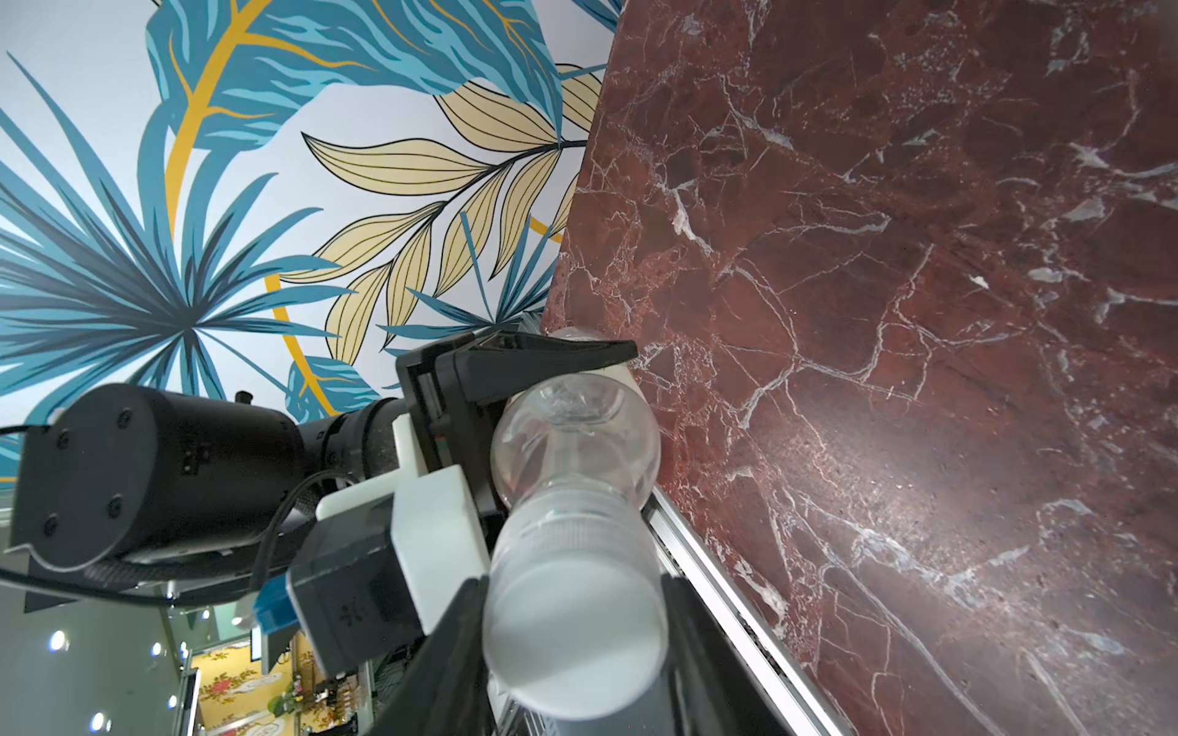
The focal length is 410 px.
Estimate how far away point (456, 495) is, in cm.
11.6
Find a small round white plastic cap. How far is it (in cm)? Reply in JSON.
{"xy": [574, 647], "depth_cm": 7.9}
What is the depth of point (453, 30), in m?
0.493
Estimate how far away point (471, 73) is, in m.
0.525
